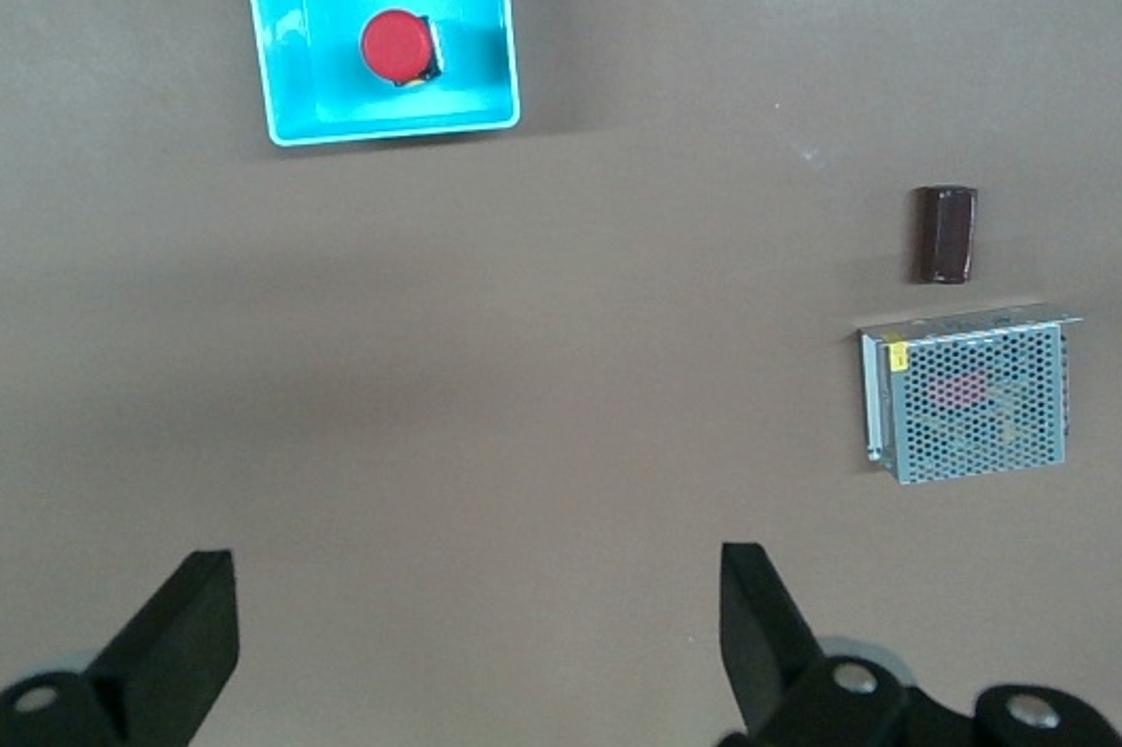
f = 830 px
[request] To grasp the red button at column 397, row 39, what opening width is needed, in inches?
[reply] 1.6 in
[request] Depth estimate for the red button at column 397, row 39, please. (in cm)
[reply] 45.4 cm
